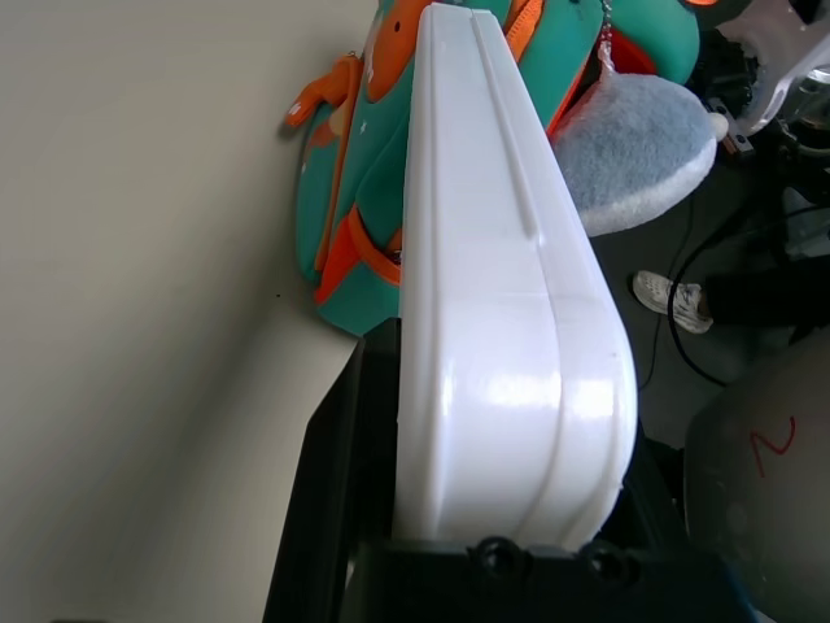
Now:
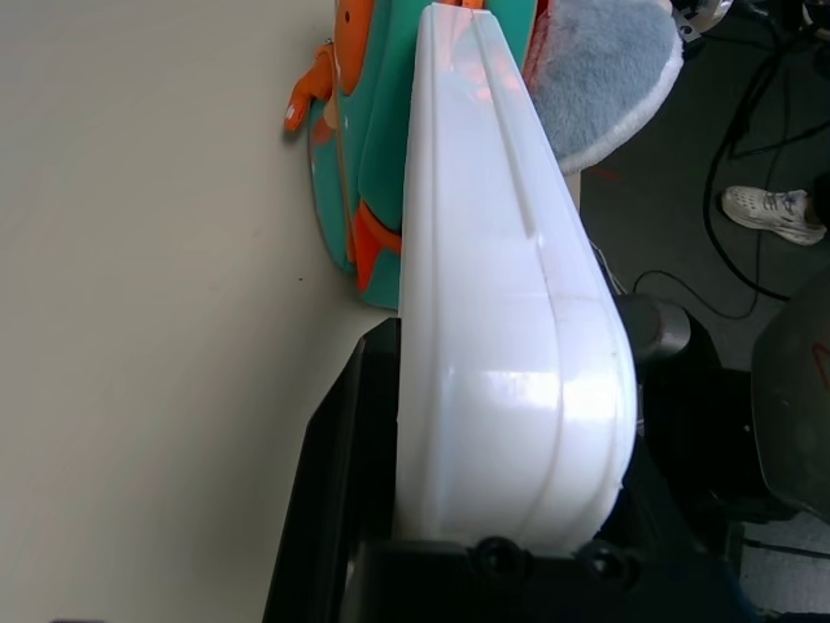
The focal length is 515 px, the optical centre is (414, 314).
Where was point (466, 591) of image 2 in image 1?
on the gripper
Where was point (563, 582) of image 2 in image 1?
on the gripper
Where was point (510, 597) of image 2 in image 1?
on the gripper
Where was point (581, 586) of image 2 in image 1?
on the gripper
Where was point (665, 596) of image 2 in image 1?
on the gripper
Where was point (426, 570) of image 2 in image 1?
on the gripper
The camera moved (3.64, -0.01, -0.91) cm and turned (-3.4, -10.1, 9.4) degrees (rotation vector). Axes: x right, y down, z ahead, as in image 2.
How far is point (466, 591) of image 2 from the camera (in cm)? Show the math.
In image 1: it moves with the camera, so can't triangulate
Depth ~ 6.0 cm
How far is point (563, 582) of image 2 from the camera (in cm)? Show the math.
In image 1: it moves with the camera, so can't triangulate
Depth ~ 6.1 cm
